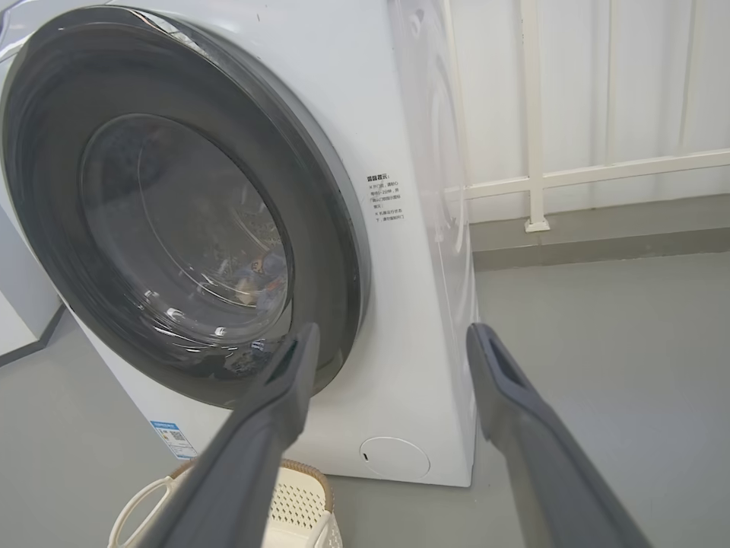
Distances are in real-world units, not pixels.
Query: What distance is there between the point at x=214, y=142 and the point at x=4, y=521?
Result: ~87.3 cm
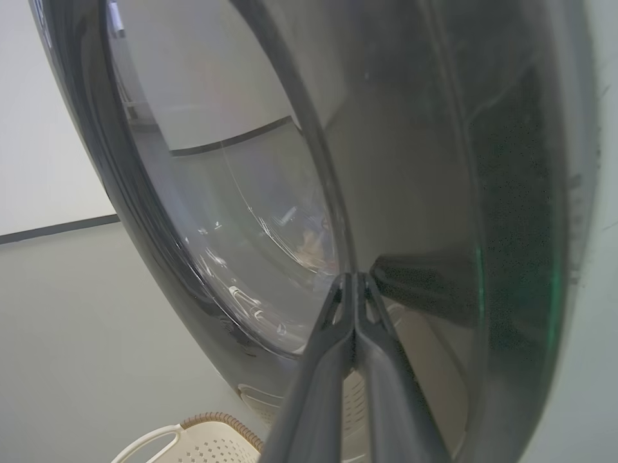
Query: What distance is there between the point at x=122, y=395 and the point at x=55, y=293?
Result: ~57.1 cm
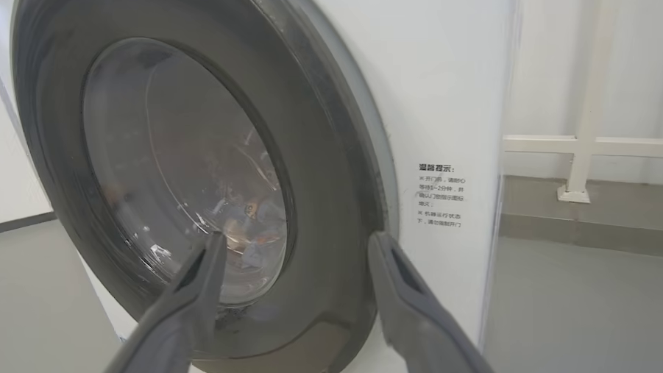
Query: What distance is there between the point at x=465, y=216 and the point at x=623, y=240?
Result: ~85.8 cm
